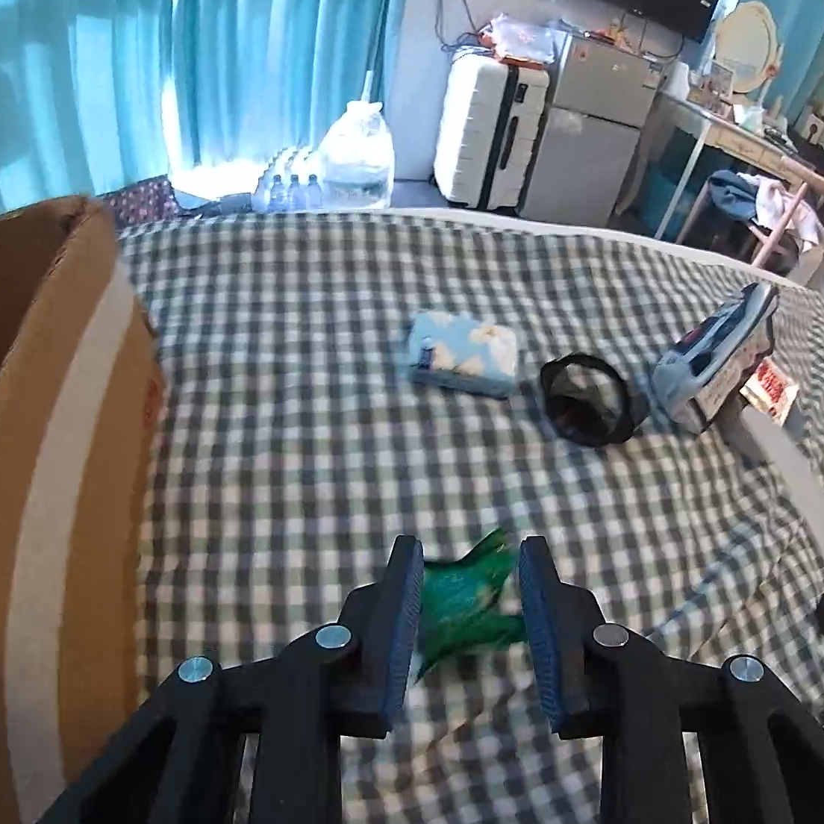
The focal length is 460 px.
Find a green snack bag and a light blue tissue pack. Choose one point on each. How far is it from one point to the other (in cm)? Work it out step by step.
Green snack bag: at (457, 618), depth ≈ 19.3 cm
Light blue tissue pack: at (454, 351), depth ≈ 29.4 cm
Difference in the image plane ≈ 13.5 cm
Depth difference = 29.4 − 19.3 = 10.1 cm
Straight-line distance = √(difference in the image plane² + depth difference²) = √(13.5² + 10.1²) = 16.9 cm
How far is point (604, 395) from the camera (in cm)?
32.7
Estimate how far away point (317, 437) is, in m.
0.267
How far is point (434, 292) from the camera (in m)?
0.348
